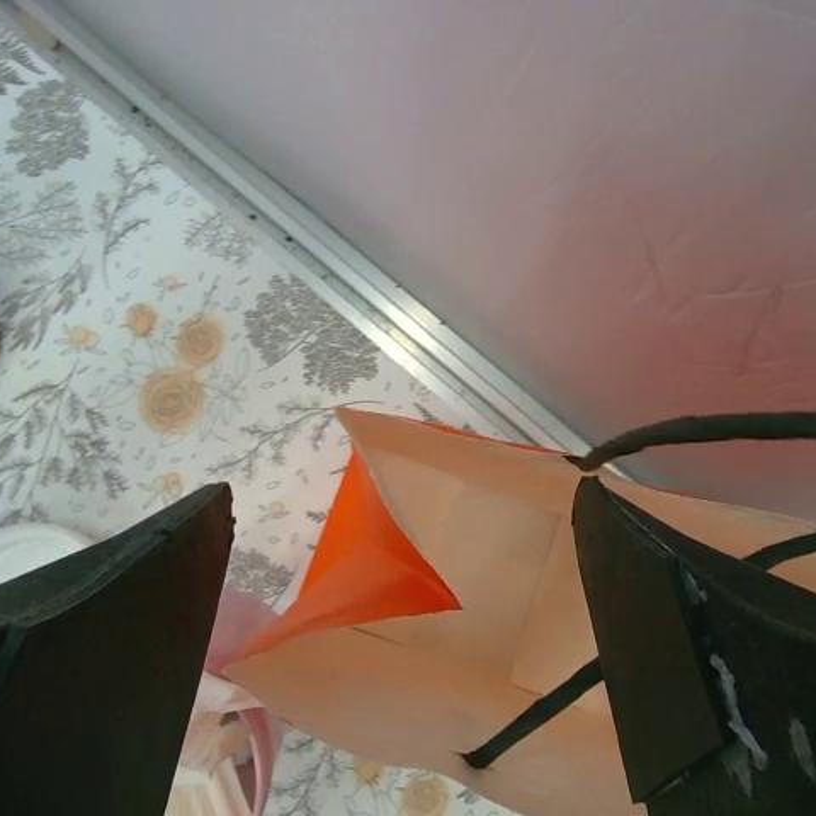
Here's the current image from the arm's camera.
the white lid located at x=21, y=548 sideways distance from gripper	Left by 217 mm
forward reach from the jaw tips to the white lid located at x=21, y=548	100 mm
